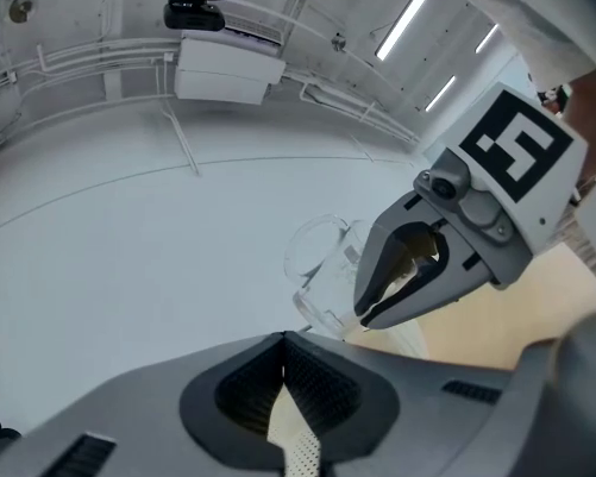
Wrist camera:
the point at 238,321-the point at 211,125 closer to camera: The point at 238,321
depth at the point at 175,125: 3.6 ft
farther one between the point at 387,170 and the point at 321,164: The point at 387,170
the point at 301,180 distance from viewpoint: 5.1 ft
